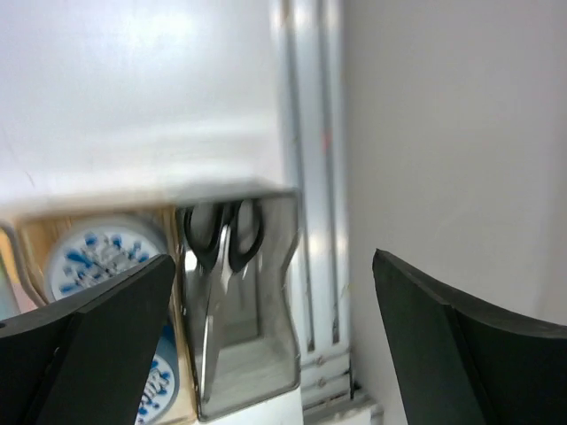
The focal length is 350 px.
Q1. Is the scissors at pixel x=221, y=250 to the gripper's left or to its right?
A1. left

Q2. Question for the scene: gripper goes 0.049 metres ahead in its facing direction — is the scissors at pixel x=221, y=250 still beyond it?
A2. Yes

